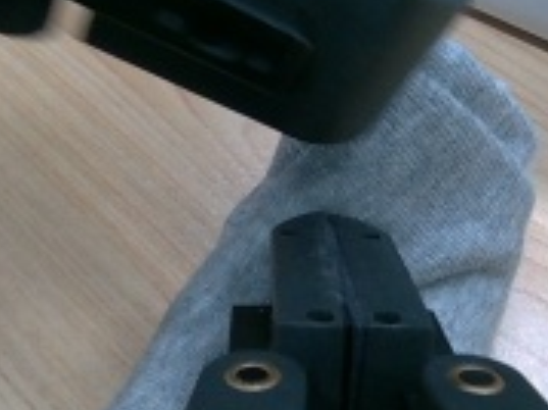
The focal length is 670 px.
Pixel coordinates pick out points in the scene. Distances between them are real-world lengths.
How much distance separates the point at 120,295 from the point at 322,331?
0.246 ft

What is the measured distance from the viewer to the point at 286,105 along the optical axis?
0.265 feet

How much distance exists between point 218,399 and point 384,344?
19 mm

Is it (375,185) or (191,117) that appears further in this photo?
(191,117)

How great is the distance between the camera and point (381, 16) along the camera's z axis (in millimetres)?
74

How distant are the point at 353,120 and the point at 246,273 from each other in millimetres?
28

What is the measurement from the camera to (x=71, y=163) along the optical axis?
161 mm

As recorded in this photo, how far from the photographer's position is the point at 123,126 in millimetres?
167

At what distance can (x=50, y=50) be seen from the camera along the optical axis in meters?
0.189

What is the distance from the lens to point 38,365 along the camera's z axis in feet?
0.415

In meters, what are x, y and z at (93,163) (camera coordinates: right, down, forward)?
(-0.043, -0.010, 0.160)

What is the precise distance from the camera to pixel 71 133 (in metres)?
0.167

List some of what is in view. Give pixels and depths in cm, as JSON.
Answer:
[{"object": "grey sock", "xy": [417, 209], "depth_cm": 9.8}]

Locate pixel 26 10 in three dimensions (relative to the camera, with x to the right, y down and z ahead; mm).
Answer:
(-24, -19, 67)

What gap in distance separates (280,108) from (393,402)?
0.037 meters

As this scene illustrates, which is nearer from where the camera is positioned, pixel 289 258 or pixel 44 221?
pixel 289 258

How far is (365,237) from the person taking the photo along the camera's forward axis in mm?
91

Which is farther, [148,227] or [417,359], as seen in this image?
[148,227]
